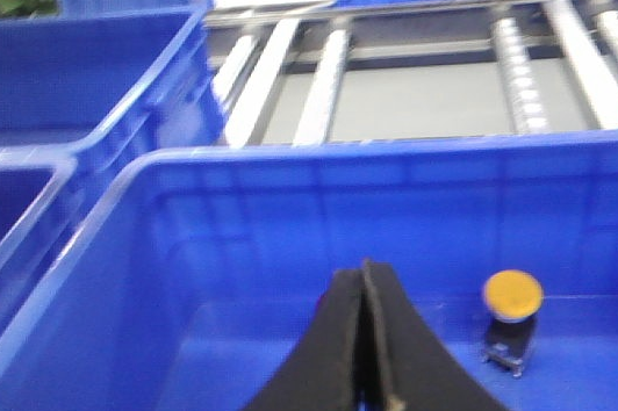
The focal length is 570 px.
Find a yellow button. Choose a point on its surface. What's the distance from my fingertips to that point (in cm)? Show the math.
Where the fingertips would meet: pixel (366, 310), depth ≈ 11.7 cm
Yellow button: pixel (514, 295), depth ≈ 40.2 cm
Ahead = object depth − fingertip depth = 40.2 − 11.7 = 28.5 cm
Right of the fingertips ≈ 11.0 cm
Down from the fingertips ≈ 6.7 cm
Total distance = √(ahead² + right² + down²) = √(28.5² + 11.0² + 6.7²) = 31.3 cm
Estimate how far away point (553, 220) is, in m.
0.443
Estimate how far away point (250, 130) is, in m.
0.759
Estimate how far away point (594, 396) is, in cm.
41.9
